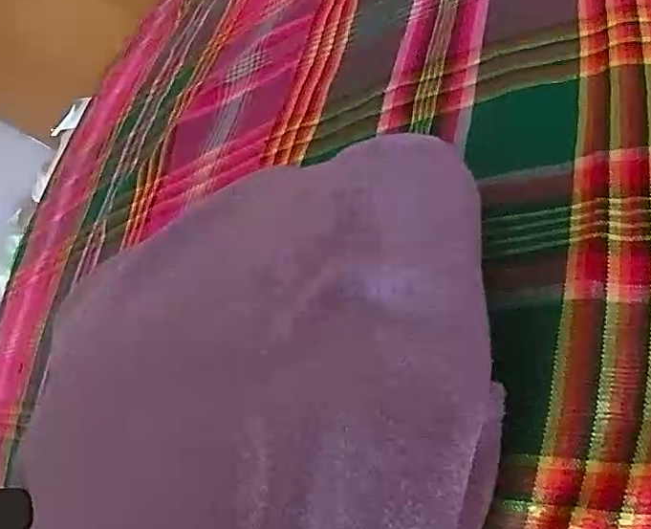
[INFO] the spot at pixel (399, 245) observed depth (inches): 5.5
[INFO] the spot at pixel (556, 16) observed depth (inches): 7.1
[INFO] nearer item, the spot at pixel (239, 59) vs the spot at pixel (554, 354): spot at pixel (554, 354)
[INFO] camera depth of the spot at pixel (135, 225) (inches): 13.4
